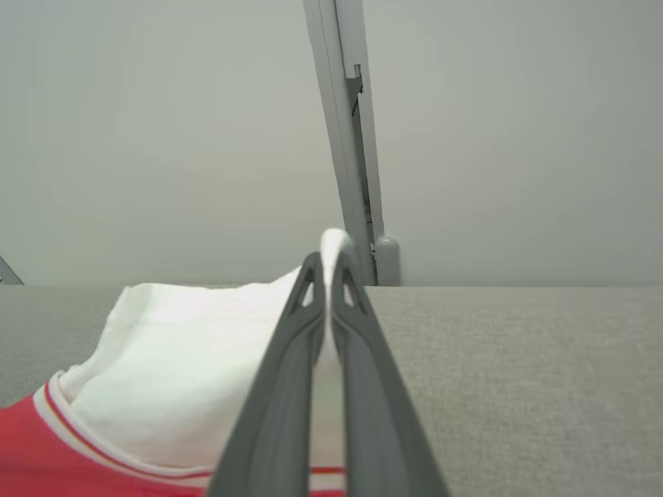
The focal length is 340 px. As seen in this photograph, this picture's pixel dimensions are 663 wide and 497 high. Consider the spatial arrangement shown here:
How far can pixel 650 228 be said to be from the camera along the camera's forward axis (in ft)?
1.481

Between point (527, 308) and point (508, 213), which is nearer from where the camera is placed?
point (527, 308)

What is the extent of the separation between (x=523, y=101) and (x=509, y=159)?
7.3 cm

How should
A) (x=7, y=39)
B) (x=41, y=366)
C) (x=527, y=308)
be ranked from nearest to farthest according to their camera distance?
1. (x=527, y=308)
2. (x=41, y=366)
3. (x=7, y=39)

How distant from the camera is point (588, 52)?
36.4cm

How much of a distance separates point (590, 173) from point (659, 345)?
0.308m

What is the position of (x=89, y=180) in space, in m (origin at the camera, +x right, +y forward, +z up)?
(-0.440, 0.605, 0.124)

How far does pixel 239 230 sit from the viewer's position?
1.986ft

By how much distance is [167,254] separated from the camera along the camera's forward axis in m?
0.678

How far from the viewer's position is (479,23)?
0.372m

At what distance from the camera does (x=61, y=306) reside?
1.212ft

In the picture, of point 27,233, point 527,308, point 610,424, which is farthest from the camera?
point 27,233

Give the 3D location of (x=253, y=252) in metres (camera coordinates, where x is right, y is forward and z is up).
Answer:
(-0.145, 0.630, -0.008)

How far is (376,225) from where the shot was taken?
21.55 inches

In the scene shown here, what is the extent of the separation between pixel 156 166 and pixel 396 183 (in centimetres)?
39.7

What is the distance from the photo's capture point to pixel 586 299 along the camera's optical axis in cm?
25.3

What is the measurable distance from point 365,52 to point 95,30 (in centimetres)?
37.9

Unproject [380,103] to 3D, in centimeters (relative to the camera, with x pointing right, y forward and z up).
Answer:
(6.5, 44.0, 19.2)

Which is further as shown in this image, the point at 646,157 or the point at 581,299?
the point at 646,157

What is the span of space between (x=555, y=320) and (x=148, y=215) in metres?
0.645

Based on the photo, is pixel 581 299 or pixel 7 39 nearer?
pixel 581 299

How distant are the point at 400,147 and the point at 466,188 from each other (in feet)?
0.368

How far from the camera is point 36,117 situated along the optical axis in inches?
21.64
